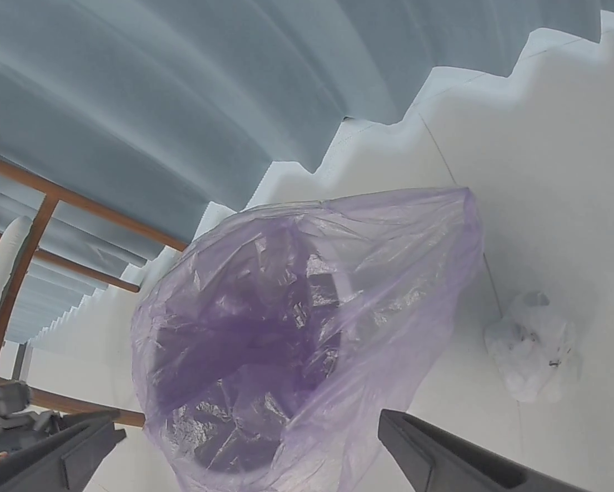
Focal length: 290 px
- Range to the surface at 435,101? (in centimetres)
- Depth: 50.6 centimetres.
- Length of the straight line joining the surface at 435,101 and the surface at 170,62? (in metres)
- Straight line: 0.466 metres.
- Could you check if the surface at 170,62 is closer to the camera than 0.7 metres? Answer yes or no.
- Yes.
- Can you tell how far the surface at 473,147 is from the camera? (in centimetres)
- About 42.9 centimetres from the camera.
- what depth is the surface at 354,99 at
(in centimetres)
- Close to 49.2 centimetres.
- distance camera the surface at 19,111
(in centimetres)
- About 36.6 centimetres.
